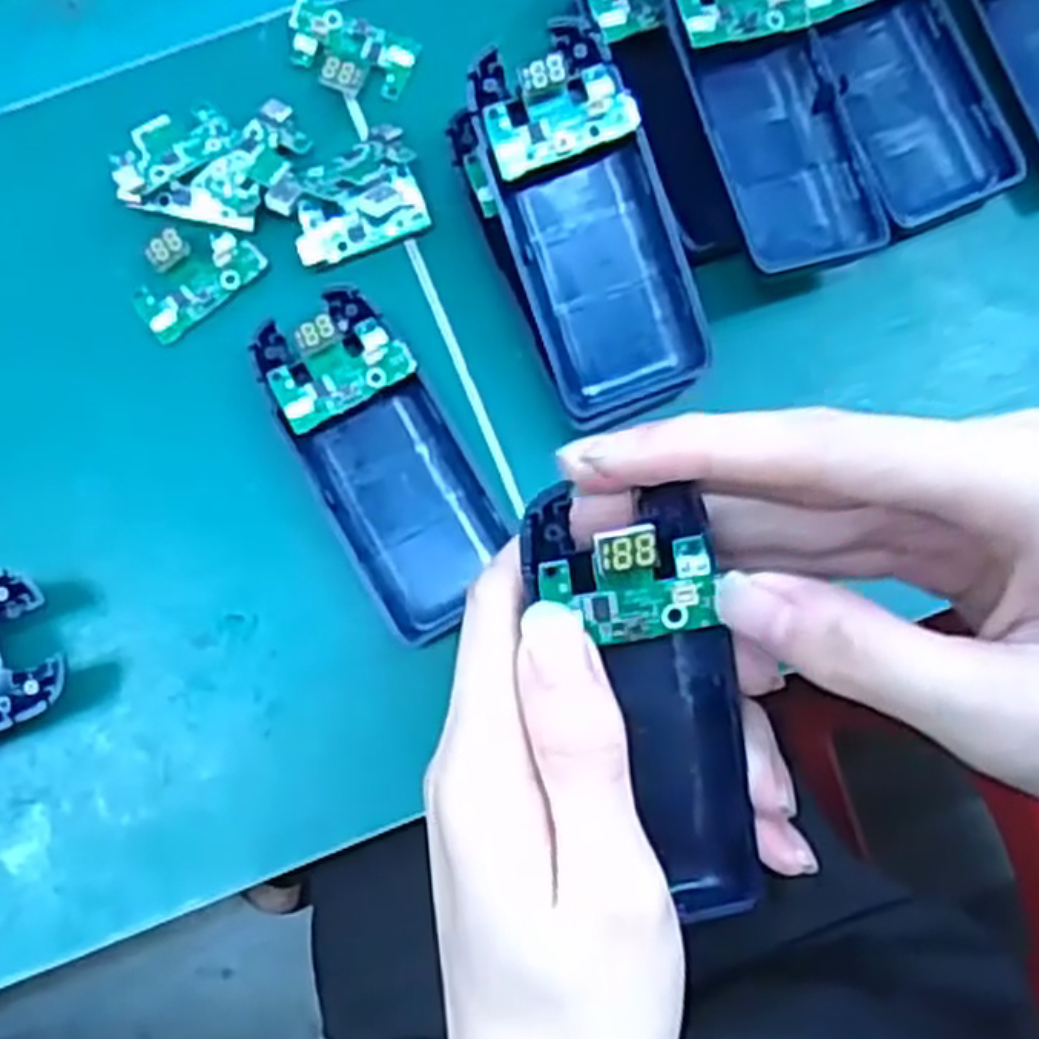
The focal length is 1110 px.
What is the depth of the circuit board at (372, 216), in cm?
33.6
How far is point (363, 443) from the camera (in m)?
0.31
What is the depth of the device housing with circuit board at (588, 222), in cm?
32.0
